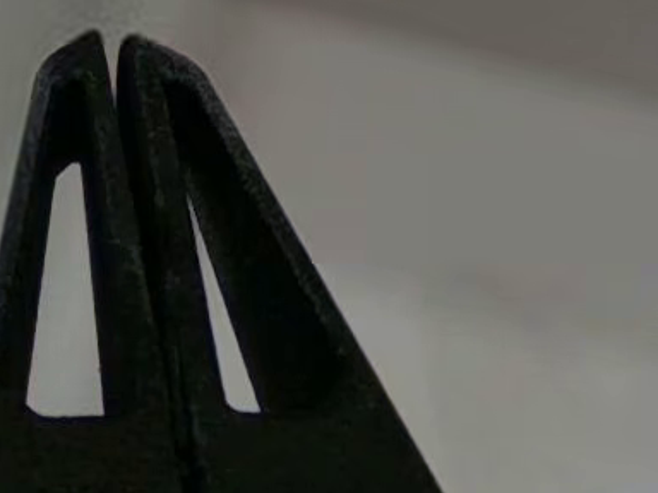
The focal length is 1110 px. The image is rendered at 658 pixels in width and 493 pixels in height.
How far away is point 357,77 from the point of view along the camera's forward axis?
1.031 feet

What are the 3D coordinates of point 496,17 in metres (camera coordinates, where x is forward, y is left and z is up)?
(0.329, -0.045, 0.065)

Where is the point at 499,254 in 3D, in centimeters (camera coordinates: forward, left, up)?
(30.8, -4.2, -0.1)

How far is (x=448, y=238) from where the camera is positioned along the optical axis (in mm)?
306

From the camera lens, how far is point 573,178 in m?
0.319

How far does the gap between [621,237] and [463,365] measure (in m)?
0.056

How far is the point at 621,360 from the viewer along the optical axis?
12.09 inches

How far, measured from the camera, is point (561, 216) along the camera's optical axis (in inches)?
12.41

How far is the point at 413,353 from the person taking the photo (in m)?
0.295

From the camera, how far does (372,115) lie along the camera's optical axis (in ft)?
1.023

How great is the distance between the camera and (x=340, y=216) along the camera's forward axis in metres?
0.302

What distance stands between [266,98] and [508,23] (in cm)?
7.3

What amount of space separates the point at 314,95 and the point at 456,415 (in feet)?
0.295

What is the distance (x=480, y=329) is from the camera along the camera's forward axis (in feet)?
0.988

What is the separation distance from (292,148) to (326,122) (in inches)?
0.49

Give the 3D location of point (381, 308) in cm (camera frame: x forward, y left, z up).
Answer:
(29.7, -1.2, -1.5)
